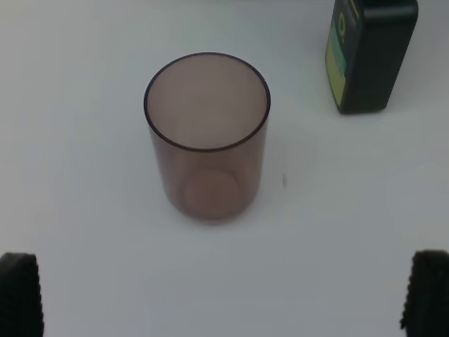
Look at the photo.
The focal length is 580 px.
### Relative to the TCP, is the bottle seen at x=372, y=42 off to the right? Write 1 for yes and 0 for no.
1

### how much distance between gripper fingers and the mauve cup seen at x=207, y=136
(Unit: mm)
~258mm

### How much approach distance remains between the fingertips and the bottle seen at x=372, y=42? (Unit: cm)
~24.5cm

